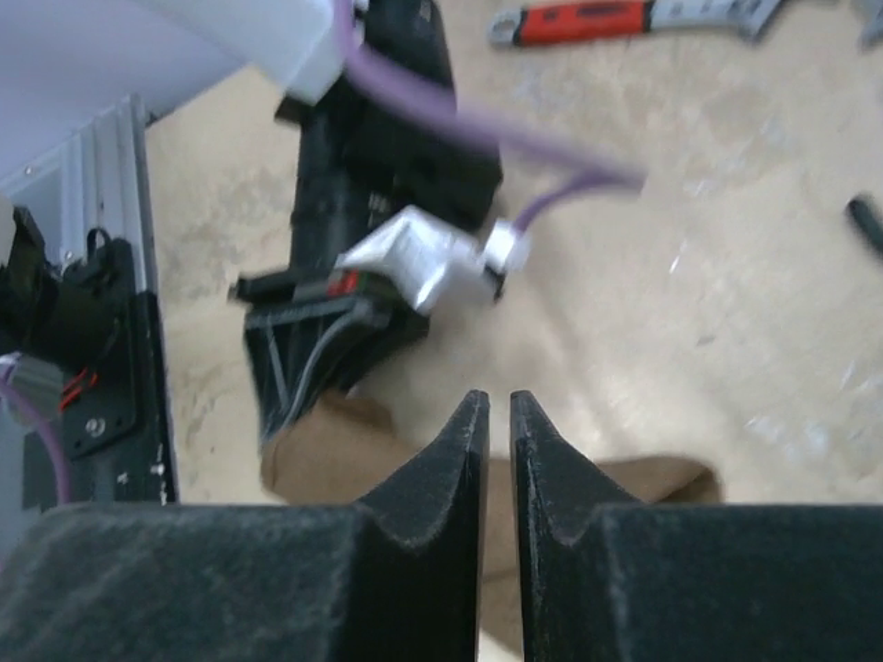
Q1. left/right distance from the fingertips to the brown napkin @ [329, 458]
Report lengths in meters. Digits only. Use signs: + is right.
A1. -0.096

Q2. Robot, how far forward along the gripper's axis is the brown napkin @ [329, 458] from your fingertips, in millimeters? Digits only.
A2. 74

